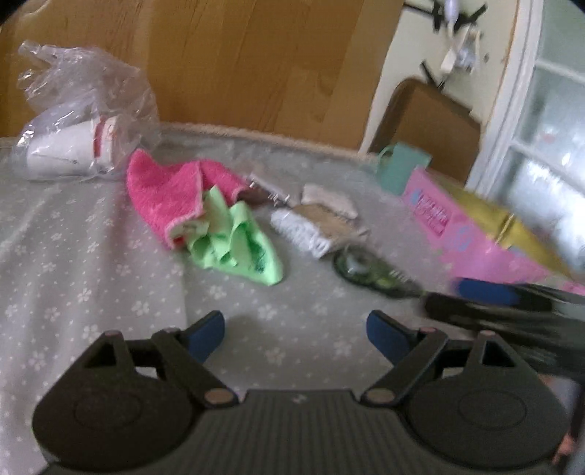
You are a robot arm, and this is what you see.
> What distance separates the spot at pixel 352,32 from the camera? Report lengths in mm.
341 mm
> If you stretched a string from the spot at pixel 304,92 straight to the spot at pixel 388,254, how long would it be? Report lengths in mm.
302 mm
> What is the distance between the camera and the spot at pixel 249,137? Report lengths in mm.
411 mm
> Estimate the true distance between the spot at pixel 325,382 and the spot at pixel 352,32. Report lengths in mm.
489 mm
